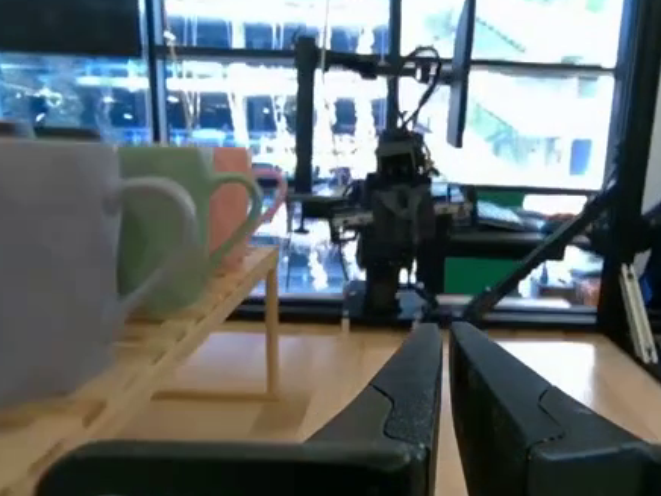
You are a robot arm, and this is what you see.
**Question:** How far off is the surface at (341, 332) from whoever took this picture?
Options: 418 mm | 742 mm
**Answer:** 742 mm

**Question:** Which one is farther, camera-wise: the table seen at (588, 375) or the surface at (520, 76)?
Options: the table seen at (588, 375) | the surface at (520, 76)
**Answer:** the surface at (520, 76)

**Question:** Which is nearer in depth, the surface at (93, 243) or the surface at (360, 407)?
Options: the surface at (93, 243) | the surface at (360, 407)
**Answer:** the surface at (360, 407)

**Question:** distance camera the surface at (588, 392)
Options: 916 mm | 1532 mm | 548 mm | 328 mm
**Answer:** 548 mm

**Question:** Between the surface at (360, 407) and the table seen at (588, 375), how far is it?
Options: 1299 mm | 632 mm | 307 mm
**Answer:** 632 mm

**Question:** Checking: how far is the surface at (563, 114) from my camera right now?
Options: 13626 mm | 1692 mm | 6797 mm | 3391 mm
**Answer:** 3391 mm

**Question:** Work out how far the surface at (520, 76) is from the surface at (563, 114).
Options: 149 mm | 210 mm | 418 mm | 296 mm
**Answer:** 418 mm

